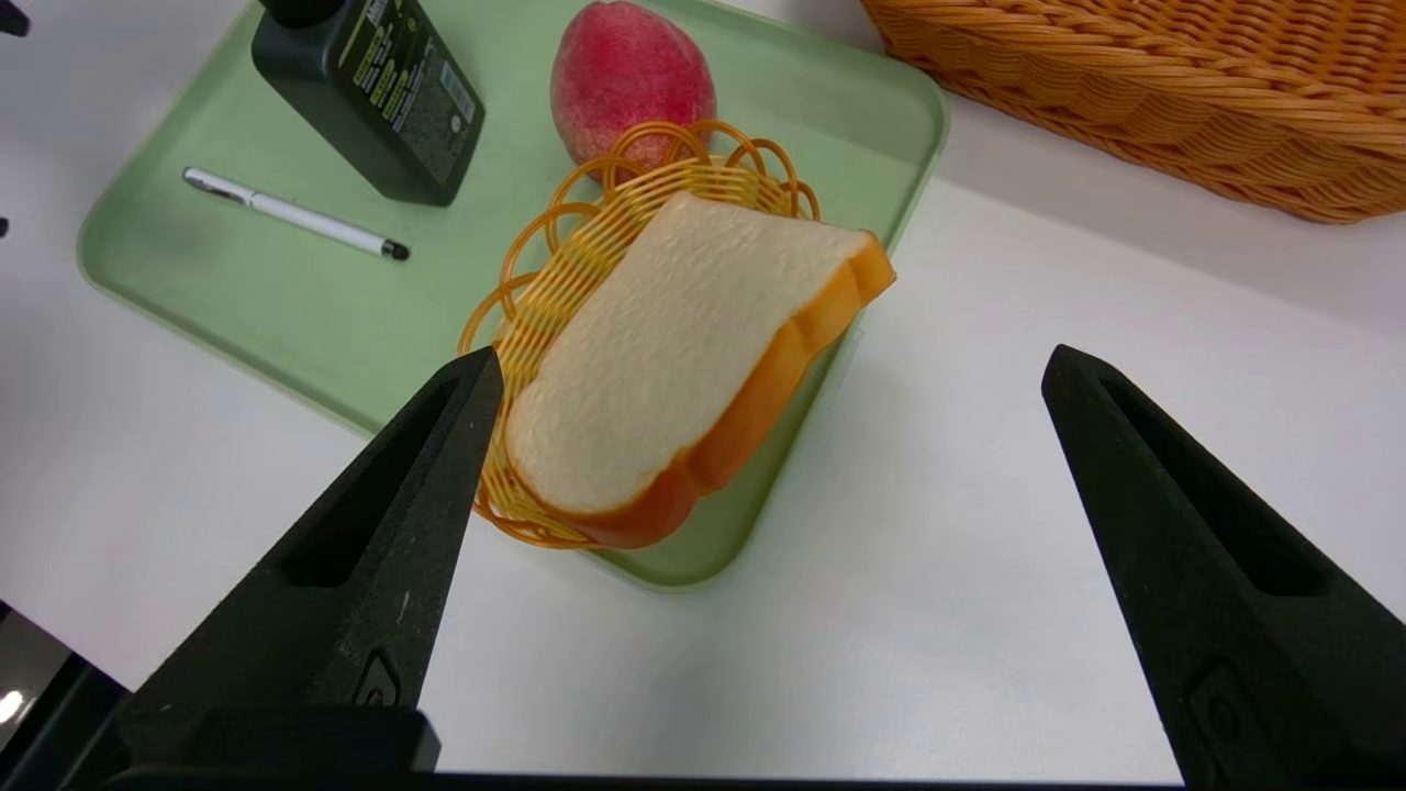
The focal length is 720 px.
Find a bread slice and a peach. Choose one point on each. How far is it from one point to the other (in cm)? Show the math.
Bread slice: pixel (739, 287), depth: about 24.3 cm
Peach: pixel (632, 78), depth: about 28.3 cm
Gap across the image: about 9.9 cm
Depth gap = 28.3 - 24.3 = 4.0 cm
Distance = sqrt(gap across the image^2 + depth gap^2) = sqrt(9.9^2 + 4.0^2) = 10.7 cm
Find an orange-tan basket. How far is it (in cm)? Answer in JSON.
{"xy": [1237, 91], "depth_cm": 23.3}
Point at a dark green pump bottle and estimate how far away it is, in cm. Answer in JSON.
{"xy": [354, 58], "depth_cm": 26.9}
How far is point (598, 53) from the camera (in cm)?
28.3
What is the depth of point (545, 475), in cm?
24.3
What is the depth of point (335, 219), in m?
0.357
